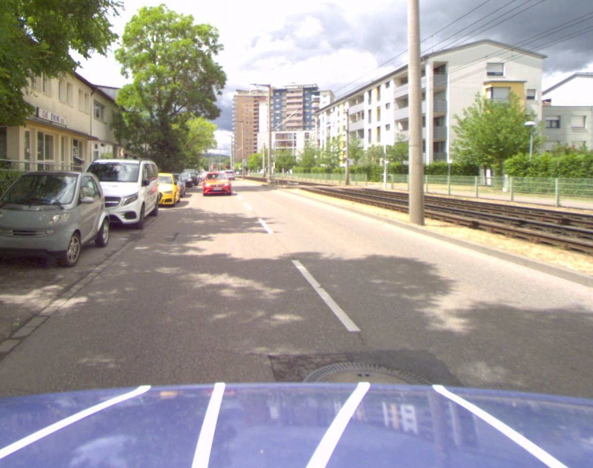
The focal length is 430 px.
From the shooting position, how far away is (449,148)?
47.6 metres

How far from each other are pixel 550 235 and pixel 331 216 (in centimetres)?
587

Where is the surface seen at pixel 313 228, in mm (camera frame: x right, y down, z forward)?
(372, -188, 12064)

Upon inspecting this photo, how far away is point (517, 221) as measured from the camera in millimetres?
15865

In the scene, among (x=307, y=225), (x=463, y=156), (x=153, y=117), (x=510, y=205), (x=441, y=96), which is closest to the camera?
(x=307, y=225)

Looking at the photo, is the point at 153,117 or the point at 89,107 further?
the point at 153,117

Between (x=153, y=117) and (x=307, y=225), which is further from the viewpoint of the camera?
(x=153, y=117)

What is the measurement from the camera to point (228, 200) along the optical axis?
73.2ft

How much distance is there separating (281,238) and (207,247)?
1986 millimetres

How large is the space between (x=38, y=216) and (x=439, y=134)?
46066 millimetres

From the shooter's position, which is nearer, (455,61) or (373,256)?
(373,256)

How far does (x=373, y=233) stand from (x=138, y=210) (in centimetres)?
593

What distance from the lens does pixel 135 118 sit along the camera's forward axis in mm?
30442

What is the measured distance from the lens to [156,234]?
10.8m

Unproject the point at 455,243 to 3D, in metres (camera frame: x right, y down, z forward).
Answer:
(3.21, 0.13, 9.86)

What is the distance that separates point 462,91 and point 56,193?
153 feet

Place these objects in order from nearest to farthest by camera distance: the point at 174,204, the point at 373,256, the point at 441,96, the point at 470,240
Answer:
the point at 373,256
the point at 470,240
the point at 174,204
the point at 441,96

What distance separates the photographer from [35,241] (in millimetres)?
5991

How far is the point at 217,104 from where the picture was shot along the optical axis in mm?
31756

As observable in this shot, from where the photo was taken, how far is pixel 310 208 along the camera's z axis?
17873 mm

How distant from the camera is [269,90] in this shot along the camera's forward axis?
1543 inches

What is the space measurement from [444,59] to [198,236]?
1710 inches

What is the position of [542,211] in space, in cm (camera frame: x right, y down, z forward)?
(932, -106, 1869)
